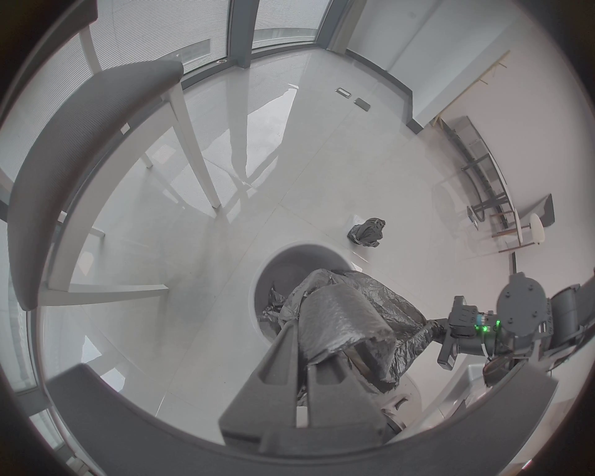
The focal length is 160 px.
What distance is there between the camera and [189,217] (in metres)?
0.48

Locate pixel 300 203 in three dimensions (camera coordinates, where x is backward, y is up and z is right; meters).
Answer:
(-0.597, 0.133, 0.012)

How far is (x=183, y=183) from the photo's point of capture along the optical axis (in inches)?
19.48

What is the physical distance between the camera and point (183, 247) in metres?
0.45

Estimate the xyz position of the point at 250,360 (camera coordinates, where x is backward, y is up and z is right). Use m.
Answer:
(-0.425, -0.387, -0.150)

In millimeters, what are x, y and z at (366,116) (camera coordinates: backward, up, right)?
(-897, 850, 479)

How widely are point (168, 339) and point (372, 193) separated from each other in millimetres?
999

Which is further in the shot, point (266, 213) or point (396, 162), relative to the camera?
point (396, 162)

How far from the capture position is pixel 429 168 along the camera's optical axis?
0.98m

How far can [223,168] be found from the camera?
551mm

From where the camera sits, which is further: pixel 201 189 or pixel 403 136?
pixel 403 136

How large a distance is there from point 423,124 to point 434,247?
1104mm

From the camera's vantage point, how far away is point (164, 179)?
0.48 meters

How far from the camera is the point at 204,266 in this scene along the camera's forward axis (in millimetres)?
459

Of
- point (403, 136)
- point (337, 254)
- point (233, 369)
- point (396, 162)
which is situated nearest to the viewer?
point (337, 254)

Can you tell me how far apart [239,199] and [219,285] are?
0.979 ft

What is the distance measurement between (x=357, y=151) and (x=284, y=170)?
447 millimetres

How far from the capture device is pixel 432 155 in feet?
3.51

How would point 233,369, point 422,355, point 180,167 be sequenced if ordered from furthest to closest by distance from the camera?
1. point 422,355
2. point 180,167
3. point 233,369

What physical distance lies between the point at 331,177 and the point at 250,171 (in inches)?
13.51

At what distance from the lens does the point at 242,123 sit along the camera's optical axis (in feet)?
2.05

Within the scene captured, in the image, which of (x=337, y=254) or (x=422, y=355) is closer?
(x=337, y=254)
